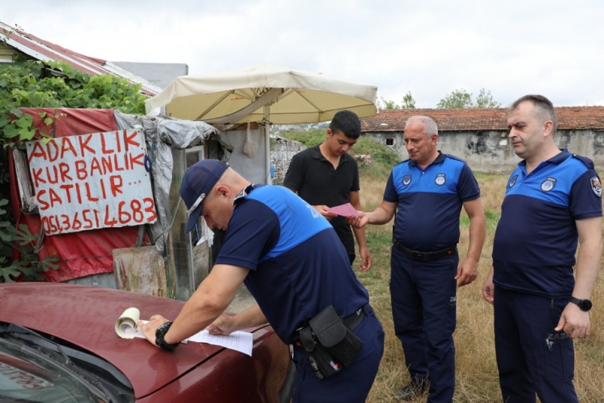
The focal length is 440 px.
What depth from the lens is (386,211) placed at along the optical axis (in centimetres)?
336

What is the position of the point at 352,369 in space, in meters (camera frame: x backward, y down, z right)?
(-1.77, 0.68, 0.20)

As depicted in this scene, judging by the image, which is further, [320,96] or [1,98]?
[320,96]

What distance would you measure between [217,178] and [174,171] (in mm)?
3045

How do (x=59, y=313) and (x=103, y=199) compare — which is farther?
(x=103, y=199)

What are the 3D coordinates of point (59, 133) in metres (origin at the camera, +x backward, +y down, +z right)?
(-4.17, -0.64, -2.29)

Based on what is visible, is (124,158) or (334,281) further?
(124,158)

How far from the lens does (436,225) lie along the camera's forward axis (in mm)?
2920

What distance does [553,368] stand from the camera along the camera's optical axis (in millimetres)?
2246

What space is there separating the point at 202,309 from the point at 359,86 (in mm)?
4047

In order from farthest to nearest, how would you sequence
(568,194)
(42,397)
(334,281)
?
(568,194)
(334,281)
(42,397)

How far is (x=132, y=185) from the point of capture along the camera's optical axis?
4316mm

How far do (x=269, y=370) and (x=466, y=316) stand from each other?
2.97m

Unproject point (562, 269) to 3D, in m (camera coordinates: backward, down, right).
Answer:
(-2.27, 0.35, 1.34)

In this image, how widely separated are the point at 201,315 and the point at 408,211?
185 centimetres

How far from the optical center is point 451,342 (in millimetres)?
2896

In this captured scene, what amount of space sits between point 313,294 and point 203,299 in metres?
0.42

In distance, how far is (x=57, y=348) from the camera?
67.4 inches

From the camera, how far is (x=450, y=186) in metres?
2.97

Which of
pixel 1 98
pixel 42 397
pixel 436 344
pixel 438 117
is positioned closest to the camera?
pixel 42 397

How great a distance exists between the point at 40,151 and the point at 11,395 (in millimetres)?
3377

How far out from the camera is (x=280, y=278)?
1.69 metres

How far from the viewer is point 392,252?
10.6 feet
